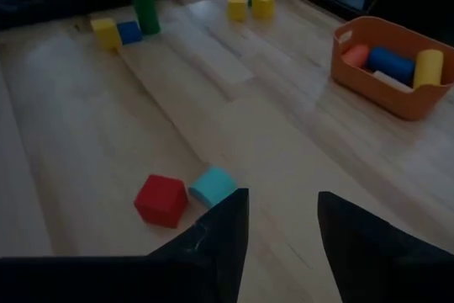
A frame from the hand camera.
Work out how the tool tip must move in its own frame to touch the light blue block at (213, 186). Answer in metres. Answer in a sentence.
It's 0.052 metres left, 0.055 metres down and 0.118 metres forward in the gripper's frame.

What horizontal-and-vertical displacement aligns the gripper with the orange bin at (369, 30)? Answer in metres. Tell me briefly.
0.144 metres right and 0.084 metres up, roughly.

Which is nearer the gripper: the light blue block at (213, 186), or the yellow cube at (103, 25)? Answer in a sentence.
The light blue block is nearer.

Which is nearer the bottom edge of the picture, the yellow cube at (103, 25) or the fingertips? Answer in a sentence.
The fingertips are nearer the bottom of the picture than the yellow cube at (103, 25).

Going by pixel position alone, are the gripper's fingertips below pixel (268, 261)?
No.

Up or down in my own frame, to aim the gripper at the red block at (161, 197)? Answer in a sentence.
In the tool frame, pointing straight at the red block at (161, 197) requires the gripper to move down.

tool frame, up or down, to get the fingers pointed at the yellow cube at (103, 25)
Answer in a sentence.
In the gripper's own frame, the vertical direction toward the yellow cube at (103, 25) is up.

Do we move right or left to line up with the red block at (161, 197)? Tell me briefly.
Going by the photo, left.

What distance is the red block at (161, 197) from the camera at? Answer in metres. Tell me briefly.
0.215 metres from the camera.

